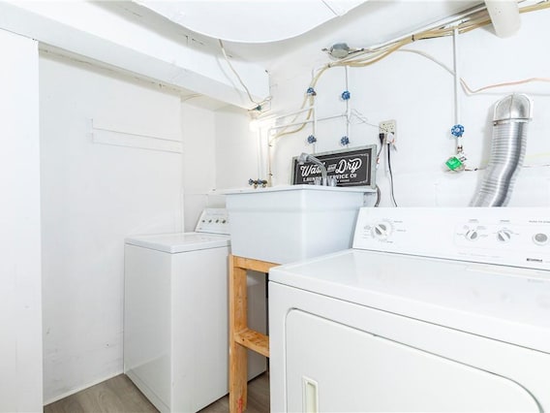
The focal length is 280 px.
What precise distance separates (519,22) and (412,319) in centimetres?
133

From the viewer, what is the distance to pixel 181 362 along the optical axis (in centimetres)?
154

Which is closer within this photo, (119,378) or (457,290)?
(457,290)

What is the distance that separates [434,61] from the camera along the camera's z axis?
1.40m

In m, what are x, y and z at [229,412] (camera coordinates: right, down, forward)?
(-0.26, 1.17, 1.62)

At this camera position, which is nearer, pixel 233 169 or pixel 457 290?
pixel 457 290

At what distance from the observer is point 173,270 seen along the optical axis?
1506 mm

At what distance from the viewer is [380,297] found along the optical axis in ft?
2.20

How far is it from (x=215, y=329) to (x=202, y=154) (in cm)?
161

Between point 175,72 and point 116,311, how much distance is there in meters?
1.64

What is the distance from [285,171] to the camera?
211 centimetres

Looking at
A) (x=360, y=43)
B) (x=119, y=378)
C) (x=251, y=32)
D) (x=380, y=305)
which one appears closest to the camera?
(x=380, y=305)

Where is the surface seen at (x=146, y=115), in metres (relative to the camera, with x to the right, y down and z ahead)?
(-0.97, -0.69, 2.19)

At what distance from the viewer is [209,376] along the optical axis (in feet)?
5.41

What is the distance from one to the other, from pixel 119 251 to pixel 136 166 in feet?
2.04

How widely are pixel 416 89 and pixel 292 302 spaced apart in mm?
1285

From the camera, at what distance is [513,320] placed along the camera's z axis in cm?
50

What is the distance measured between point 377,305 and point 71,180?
198cm

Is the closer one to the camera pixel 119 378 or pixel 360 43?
pixel 360 43

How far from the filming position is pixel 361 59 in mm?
1673

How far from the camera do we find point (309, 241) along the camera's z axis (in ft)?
3.84

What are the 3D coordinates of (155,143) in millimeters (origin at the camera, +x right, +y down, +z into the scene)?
(-918, -481, 2221)

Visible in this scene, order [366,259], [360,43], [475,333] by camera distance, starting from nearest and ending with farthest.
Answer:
[475,333] < [366,259] < [360,43]
